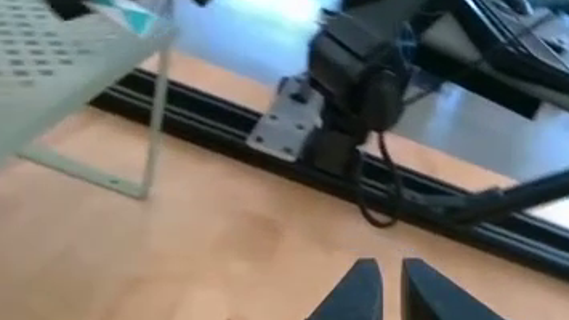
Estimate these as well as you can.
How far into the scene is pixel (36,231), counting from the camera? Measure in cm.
39.0 centimetres
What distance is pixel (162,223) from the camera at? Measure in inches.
16.9 inches
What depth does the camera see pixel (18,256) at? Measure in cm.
36.7 centimetres
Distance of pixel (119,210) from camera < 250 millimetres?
no
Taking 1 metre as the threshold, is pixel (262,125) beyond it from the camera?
no
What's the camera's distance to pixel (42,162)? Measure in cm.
45.6 centimetres
